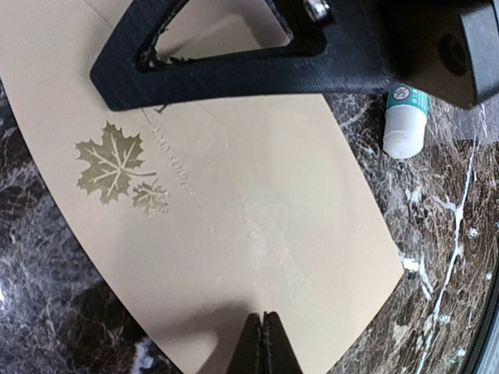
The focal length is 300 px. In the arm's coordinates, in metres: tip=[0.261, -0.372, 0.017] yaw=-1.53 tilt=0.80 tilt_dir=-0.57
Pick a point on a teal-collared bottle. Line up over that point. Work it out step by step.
Teal-collared bottle: at (407, 104)
Spot straight below the gripper: (255, 320)
Error right in the picture ≈ 0.079 m
Error up in the picture ≈ 0.091 m
Picture right, in the arm's axes = (cos(yaw), sin(yaw)) = (cos(-1.53), sin(-1.53)) = (0.041, -0.999)
Picture up, in the arm's axes = (-sin(yaw), cos(yaw)) = (0.999, 0.041)
Move = error right × picture right + error up × picture up = 0.079 × (0.041, -0.999) + 0.091 × (0.999, 0.041) = (0.094, -0.075) m
Goal = tip + move = (0.261, -0.372) + (0.094, -0.075) = (0.355, -0.447) m
Distance to move = √(0.094² + (-0.075)²) = 0.120 m
Already lined up (within 0.02 m)? 0.120 ≥ 0.02, so no
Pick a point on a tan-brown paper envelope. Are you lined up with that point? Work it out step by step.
Tan-brown paper envelope: at (217, 211)
Spot straight below the gripper: (255, 320)
Error right in the picture ≈ -0.014 m
Error up in the picture ≈ 0.039 m
Picture right, in the arm's axes = (cos(yaw), sin(yaw)) = (cos(-1.53), sin(-1.53)) = (0.041, -0.999)
Picture up, in the arm's axes = (-sin(yaw), cos(yaw)) = (0.999, 0.041)
Move = error right × picture right + error up × picture up = -0.014 × (0.041, -0.999) + 0.039 × (0.999, 0.041) = (0.038, 0.016) m
Goal = tip + move = (0.261, -0.372) + (0.038, 0.016) = (0.299, -0.356) m
Distance to move = √(0.038² + 0.016²) = 0.041 m
Lined up (within 0.02 m)? 0.041 ≥ 0.02, so no
